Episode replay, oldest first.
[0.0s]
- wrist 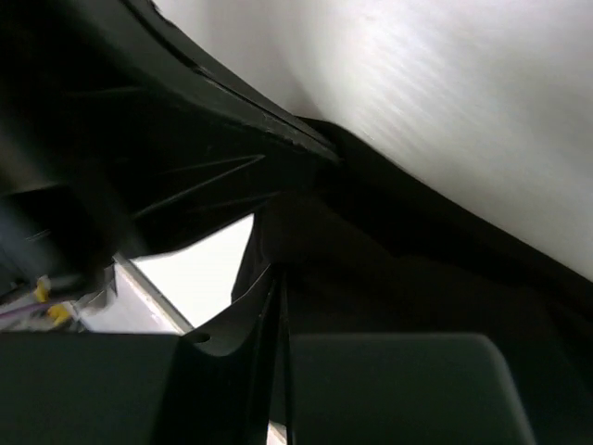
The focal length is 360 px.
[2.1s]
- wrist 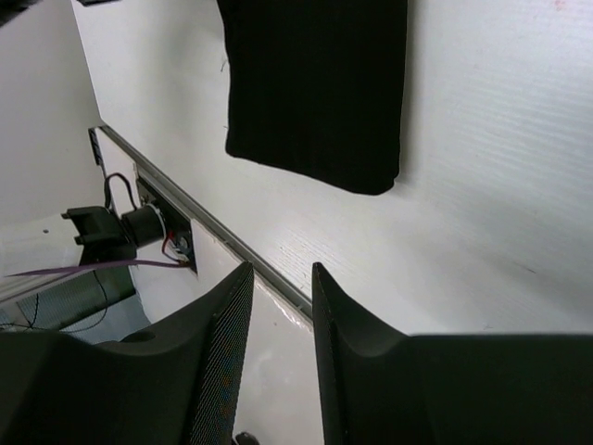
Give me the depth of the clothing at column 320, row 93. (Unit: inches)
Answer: 9.7 in
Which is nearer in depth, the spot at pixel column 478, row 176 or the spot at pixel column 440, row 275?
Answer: the spot at pixel column 478, row 176
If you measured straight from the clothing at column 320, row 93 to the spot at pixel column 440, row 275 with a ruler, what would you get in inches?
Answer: 5.8 in
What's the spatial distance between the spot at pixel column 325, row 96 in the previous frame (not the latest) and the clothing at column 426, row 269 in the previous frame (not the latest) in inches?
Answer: 3.2 in
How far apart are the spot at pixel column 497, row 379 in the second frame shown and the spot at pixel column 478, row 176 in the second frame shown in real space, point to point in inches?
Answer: 7.6 in
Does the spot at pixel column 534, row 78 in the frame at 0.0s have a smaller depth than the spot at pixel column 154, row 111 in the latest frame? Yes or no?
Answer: yes
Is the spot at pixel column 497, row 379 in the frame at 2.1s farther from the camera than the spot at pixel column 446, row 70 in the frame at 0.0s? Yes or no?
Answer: no
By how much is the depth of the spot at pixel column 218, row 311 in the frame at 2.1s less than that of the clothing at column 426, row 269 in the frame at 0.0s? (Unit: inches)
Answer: 2.3 in
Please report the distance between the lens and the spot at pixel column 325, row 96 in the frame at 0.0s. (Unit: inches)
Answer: 5.7 in
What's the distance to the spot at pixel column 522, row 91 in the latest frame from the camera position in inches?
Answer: 6.7 in
